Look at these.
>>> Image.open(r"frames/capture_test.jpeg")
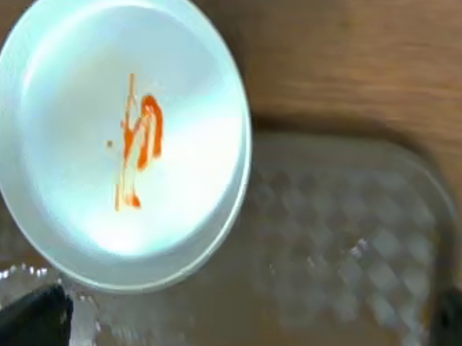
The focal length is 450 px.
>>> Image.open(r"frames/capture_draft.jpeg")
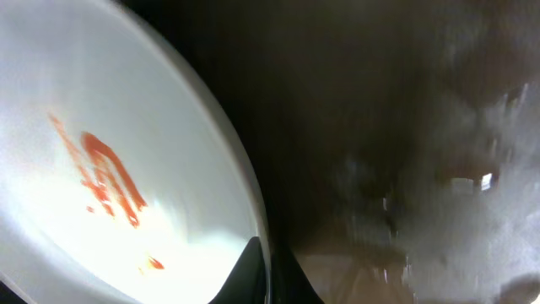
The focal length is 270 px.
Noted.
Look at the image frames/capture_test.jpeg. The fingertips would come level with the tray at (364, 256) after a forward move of twelve centimetres.
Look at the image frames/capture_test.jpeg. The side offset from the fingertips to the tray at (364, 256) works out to six centimetres to the right.
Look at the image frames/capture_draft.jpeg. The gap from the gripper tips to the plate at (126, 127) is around seven centimetres.
